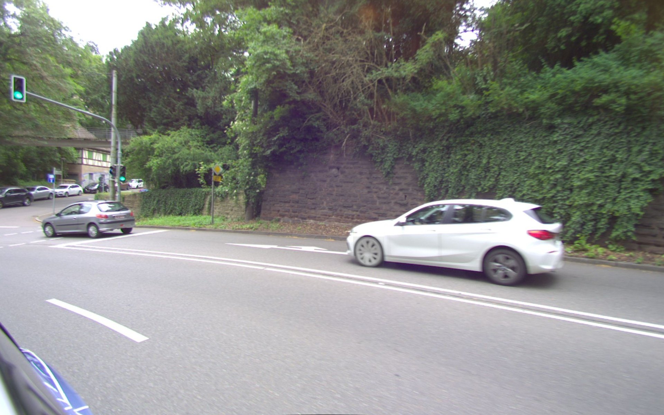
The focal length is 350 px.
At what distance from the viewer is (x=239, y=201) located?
17299 mm

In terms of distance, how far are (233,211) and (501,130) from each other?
12527 millimetres

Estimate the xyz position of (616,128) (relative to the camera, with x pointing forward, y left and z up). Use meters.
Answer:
(8.23, -6.90, 1.80)

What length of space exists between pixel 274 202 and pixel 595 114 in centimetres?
1143

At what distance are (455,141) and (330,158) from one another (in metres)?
5.06

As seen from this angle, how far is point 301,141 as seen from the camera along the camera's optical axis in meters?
14.8

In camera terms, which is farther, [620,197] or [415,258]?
[620,197]

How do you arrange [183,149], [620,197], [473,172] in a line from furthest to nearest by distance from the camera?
[183,149]
[473,172]
[620,197]

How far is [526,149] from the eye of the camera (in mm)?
9668

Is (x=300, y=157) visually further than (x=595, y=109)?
Yes

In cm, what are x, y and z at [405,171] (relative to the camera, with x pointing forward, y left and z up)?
(1223, -278, 119)

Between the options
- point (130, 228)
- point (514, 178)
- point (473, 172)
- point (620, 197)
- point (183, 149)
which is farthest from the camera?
point (183, 149)

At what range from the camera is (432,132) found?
1160 cm

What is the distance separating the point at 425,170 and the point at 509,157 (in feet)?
8.29

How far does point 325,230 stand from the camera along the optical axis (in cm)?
1291

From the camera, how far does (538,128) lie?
9562 millimetres

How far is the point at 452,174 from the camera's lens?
11.0m

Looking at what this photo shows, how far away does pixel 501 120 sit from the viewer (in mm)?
10259

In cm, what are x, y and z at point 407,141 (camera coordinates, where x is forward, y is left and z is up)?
(1216, -283, 221)

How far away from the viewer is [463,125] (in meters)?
10.8

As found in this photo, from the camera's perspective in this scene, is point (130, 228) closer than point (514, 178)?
No

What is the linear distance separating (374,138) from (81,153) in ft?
171

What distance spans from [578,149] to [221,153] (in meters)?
17.1
